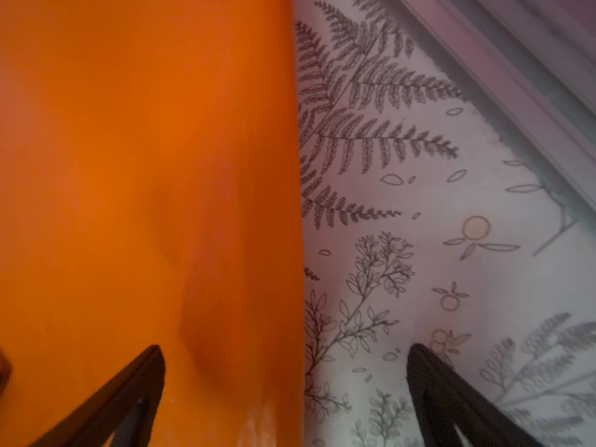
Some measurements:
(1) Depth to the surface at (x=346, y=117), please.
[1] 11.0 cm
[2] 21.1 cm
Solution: 1
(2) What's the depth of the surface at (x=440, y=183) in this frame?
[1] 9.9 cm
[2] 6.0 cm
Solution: 1
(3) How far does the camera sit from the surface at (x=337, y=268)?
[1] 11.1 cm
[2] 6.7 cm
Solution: 1
